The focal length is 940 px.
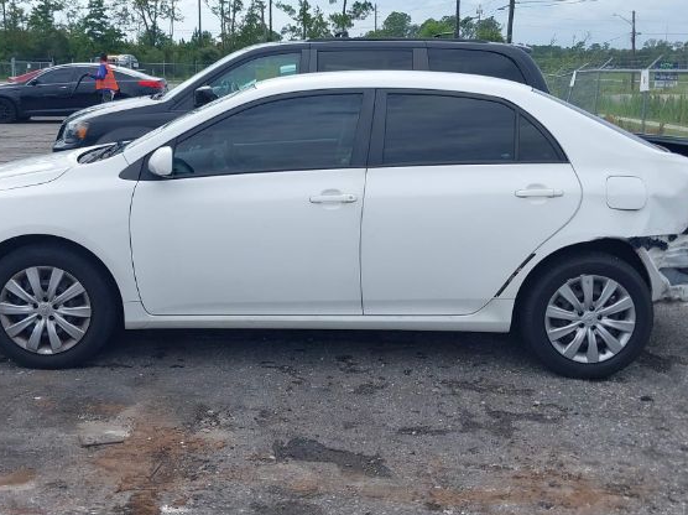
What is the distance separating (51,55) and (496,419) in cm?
5752

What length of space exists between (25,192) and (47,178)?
0.55 ft

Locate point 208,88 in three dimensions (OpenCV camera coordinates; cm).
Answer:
(-136, -169, 931)

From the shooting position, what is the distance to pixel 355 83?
17.6 feet

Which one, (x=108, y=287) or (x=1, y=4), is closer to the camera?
(x=108, y=287)

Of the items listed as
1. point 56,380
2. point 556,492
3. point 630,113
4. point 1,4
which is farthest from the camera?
point 1,4

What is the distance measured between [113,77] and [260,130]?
17026mm

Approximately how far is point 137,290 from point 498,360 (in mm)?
2124

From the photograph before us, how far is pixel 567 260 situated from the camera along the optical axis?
5.21 m

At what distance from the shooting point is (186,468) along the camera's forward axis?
416 cm

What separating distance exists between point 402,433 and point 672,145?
3458 millimetres

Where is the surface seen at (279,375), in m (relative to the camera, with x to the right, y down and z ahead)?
(-0.36, 0.66, 5.29)

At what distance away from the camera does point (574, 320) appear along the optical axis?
522cm

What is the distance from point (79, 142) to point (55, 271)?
514cm

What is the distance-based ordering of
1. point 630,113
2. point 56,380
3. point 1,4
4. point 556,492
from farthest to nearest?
point 1,4 > point 630,113 > point 56,380 > point 556,492

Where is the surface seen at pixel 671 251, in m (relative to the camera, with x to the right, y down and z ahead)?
(1.80, -0.03, 5.26)

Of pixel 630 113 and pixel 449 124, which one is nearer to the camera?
pixel 449 124

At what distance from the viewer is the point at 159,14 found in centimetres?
6325

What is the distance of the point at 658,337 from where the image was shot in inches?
240

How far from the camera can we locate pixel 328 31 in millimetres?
55324

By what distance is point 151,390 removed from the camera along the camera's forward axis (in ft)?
16.5

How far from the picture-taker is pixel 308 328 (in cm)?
543

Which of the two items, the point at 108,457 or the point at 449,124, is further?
the point at 449,124
